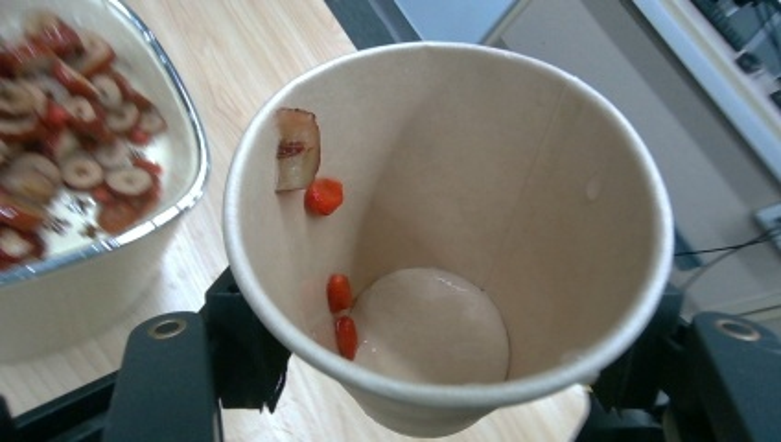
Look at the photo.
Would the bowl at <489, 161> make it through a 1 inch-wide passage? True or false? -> false
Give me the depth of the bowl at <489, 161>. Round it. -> 4 inches
